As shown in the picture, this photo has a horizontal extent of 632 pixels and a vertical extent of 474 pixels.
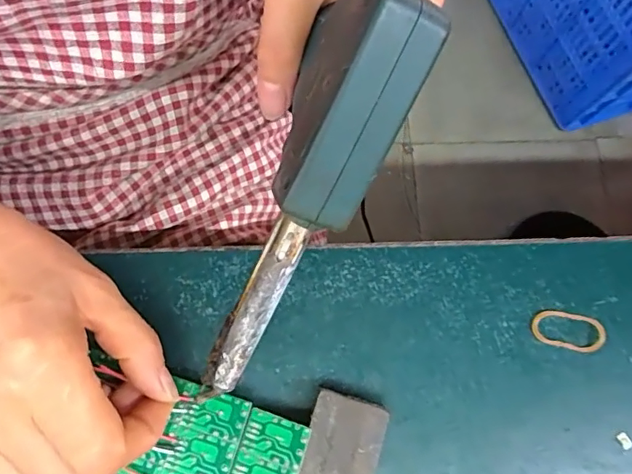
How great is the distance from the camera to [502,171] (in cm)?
110.0

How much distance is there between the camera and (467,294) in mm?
263

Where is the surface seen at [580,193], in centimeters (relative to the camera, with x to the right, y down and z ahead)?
(53.6, -9.0, 101.4)

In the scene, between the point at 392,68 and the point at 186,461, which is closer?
the point at 392,68

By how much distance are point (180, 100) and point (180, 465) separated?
0.210m

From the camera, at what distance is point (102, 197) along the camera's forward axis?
0.316 meters

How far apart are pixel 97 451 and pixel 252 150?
0.699ft

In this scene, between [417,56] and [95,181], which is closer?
[417,56]

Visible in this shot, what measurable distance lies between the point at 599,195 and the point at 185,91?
0.956 m

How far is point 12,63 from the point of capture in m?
0.229

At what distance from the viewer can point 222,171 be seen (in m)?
0.328

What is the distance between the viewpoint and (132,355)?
8.21 inches

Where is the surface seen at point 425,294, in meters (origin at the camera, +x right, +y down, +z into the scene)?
(0.057, 0.030, 0.261)

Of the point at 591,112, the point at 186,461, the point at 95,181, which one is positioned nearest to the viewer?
the point at 186,461

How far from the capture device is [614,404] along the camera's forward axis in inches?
9.96

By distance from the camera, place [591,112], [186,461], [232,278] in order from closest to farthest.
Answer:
1. [186,461]
2. [232,278]
3. [591,112]

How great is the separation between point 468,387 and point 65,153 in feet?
0.917

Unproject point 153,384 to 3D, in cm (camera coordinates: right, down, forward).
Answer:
(-7.0, 6.3, 21.3)

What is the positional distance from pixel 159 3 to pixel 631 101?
3.647 feet

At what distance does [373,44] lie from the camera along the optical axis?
150 millimetres

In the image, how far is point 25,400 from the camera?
0.163 m

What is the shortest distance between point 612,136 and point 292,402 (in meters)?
1.116
